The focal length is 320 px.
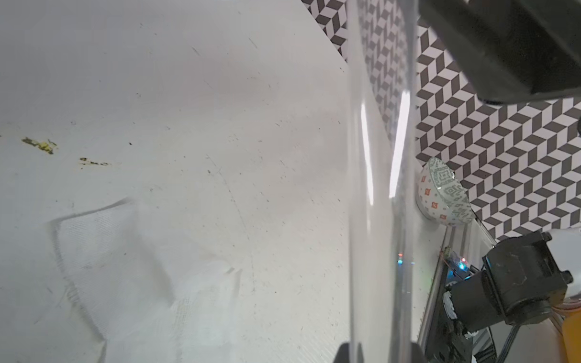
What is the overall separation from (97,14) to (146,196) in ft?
0.550

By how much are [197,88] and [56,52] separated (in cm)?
10.3

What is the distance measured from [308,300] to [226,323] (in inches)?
3.09

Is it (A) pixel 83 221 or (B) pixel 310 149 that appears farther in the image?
(B) pixel 310 149

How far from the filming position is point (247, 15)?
0.469m

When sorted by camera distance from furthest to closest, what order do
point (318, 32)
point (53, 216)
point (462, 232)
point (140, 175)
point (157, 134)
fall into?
point (318, 32)
point (462, 232)
point (157, 134)
point (140, 175)
point (53, 216)

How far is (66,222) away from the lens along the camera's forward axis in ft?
0.736

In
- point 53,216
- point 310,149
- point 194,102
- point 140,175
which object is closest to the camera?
point 53,216

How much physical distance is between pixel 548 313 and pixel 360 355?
0.370 metres

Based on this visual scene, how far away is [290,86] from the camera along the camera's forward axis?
0.451 meters

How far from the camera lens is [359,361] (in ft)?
0.245

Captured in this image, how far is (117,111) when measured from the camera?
0.279m

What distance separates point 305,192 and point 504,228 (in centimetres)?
51.1

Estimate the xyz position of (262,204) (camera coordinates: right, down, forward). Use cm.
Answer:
(-2.2, 2.1, 31.7)

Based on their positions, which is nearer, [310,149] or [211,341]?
[211,341]

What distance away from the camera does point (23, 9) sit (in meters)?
0.277

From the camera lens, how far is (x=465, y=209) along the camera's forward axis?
483mm

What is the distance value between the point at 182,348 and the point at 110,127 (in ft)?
0.510

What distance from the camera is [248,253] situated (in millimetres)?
282

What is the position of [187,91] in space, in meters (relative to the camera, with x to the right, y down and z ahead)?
(-0.093, -0.081, 0.332)

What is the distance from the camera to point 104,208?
239mm

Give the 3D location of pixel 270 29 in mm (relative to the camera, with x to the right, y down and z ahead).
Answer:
(-25, -215, 492)

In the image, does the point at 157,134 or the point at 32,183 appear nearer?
the point at 32,183
